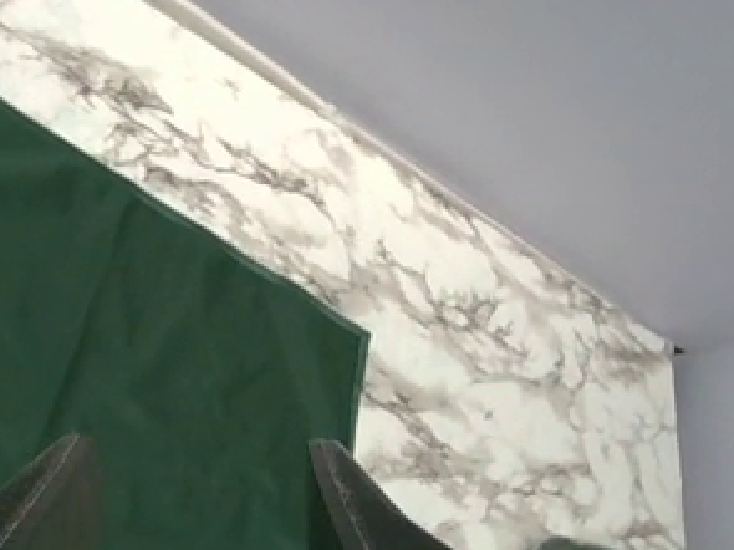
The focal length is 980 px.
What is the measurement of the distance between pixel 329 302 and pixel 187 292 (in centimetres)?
13.1

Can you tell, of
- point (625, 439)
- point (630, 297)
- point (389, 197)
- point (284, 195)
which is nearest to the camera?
point (284, 195)

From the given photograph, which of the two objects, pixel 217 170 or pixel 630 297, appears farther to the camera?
pixel 630 297

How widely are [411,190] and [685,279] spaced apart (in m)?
0.331

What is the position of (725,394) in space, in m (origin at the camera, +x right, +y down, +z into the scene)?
(0.380, 0.129, 1.090)

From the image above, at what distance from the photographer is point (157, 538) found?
0.539 metres

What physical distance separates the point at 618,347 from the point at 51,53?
0.647 m

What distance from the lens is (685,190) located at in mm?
868

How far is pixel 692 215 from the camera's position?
902 millimetres

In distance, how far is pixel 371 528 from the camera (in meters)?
0.105

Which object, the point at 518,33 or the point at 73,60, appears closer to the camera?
the point at 73,60

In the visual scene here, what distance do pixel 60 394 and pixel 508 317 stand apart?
18.19 inches

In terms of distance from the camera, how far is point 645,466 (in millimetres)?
982

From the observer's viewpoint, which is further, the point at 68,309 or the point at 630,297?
the point at 630,297

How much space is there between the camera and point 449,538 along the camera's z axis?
2.393 ft

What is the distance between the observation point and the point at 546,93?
0.770 metres

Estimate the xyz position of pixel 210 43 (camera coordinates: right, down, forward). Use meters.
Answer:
(-0.112, -0.164, 0.695)

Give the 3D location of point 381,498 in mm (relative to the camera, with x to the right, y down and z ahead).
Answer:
(2, 27, 116)

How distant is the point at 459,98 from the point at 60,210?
348mm

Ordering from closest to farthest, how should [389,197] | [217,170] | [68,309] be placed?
1. [68,309]
2. [217,170]
3. [389,197]

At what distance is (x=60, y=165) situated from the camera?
0.563 metres

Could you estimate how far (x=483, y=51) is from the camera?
732 millimetres

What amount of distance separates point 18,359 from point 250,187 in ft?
0.756
